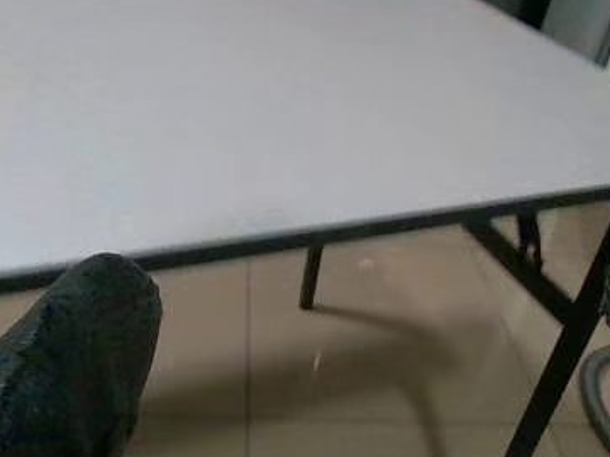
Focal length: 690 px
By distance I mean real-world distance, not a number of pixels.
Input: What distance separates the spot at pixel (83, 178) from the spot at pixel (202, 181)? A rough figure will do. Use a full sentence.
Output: From the spot at pixel (83, 178) to the spot at pixel (202, 181) it is 3in.
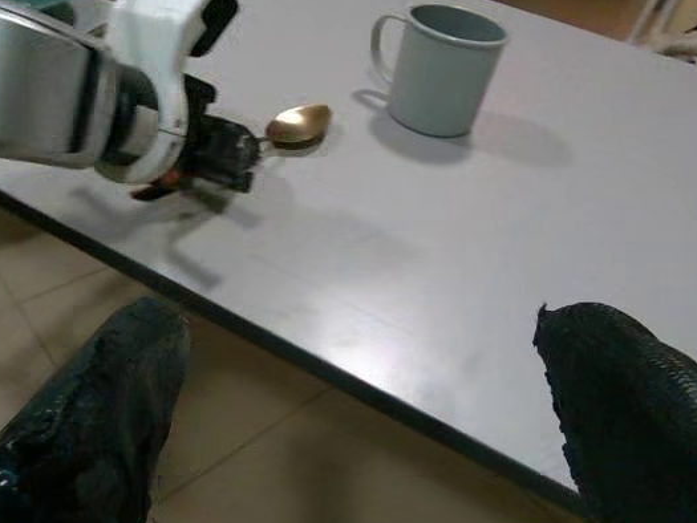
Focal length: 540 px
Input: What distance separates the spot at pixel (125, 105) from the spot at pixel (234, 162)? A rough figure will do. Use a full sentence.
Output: From the spot at pixel (125, 105) to the spot at pixel (234, 162) it is 3in.
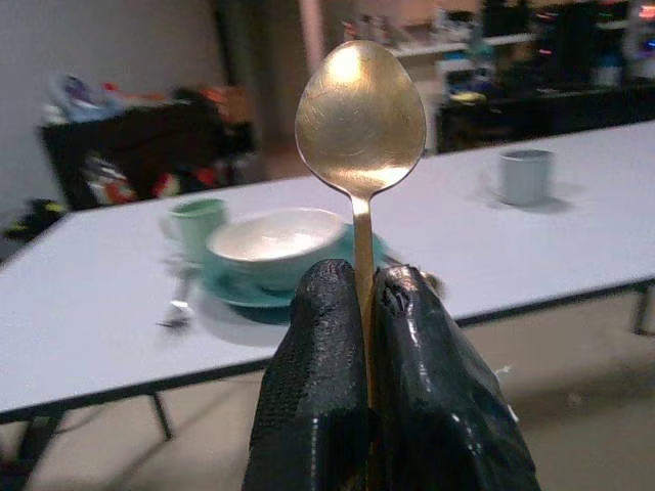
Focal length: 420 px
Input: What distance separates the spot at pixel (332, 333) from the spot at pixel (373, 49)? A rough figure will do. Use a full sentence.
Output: From the spot at pixel (332, 333) to the spot at pixel (373, 49) it is 4in.
